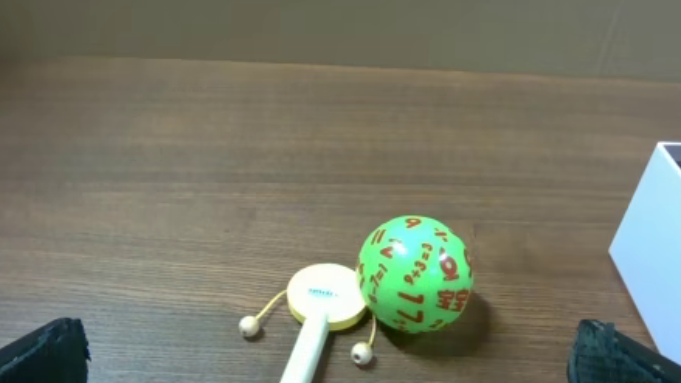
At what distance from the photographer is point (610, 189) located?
42.4cm

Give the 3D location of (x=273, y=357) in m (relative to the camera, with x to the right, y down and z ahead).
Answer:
(-0.038, 0.094, 0.289)

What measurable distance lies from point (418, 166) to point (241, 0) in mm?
304

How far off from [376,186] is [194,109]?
225mm

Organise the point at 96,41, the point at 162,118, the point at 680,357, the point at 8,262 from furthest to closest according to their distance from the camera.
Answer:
the point at 96,41 → the point at 162,118 → the point at 8,262 → the point at 680,357

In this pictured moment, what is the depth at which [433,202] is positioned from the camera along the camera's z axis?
1.330 feet

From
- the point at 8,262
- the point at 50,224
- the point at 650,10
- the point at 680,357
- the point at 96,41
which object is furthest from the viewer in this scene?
the point at 96,41

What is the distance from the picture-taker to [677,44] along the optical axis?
0.576m

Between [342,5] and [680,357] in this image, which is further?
[342,5]

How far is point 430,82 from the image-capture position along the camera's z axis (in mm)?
586

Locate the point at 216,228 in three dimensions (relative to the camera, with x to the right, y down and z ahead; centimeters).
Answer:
(-9.3, 2.7, 37.6)

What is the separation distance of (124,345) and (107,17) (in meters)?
0.462

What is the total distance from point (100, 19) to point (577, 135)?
56.3 cm

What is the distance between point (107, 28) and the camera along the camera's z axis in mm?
610

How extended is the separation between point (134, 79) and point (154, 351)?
38.6 centimetres

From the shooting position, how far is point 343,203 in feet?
1.316

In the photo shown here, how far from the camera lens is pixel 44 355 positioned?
0.267 ft

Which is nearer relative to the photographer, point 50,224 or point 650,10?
point 50,224

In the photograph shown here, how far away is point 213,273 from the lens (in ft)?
1.109

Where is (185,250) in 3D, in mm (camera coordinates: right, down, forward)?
(-109, 41, 355)

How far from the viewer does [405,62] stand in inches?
24.11

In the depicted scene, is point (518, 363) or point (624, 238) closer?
point (518, 363)

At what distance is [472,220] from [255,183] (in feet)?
0.583
